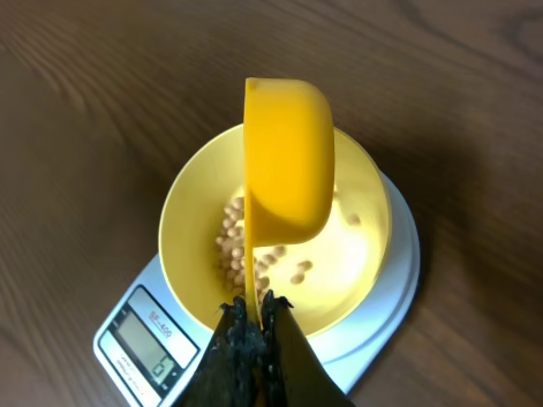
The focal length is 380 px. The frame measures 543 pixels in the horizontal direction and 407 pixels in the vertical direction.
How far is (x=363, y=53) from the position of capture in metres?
0.312

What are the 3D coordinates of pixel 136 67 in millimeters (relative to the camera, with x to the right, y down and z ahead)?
(-143, -144, 384)

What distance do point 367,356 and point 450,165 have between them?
5.43 inches

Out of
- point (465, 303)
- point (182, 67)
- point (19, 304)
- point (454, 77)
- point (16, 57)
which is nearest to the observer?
point (465, 303)

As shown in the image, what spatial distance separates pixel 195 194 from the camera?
0.218 meters

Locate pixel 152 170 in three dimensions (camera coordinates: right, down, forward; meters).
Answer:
(-0.106, -0.030, 0.325)

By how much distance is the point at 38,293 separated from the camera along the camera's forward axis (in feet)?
1.014

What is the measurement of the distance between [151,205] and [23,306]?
0.468 feet

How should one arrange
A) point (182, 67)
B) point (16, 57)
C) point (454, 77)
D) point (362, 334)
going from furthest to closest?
point (16, 57), point (182, 67), point (454, 77), point (362, 334)

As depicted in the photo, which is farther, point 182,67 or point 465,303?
point 182,67

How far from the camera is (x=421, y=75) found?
0.952 ft

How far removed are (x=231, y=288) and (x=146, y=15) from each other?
13.79 inches

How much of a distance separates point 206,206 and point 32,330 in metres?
0.203

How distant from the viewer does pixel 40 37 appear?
0.460 metres

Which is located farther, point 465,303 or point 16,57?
point 16,57

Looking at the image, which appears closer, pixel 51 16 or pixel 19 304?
pixel 19 304

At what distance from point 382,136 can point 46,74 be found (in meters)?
0.393

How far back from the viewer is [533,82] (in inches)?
10.44

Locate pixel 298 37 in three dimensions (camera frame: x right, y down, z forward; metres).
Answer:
(0.023, -0.150, 0.338)

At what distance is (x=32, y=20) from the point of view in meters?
0.482

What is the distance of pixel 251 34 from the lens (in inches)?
14.01

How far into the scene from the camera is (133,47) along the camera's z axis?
0.398 m

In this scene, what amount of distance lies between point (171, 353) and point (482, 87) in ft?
0.924
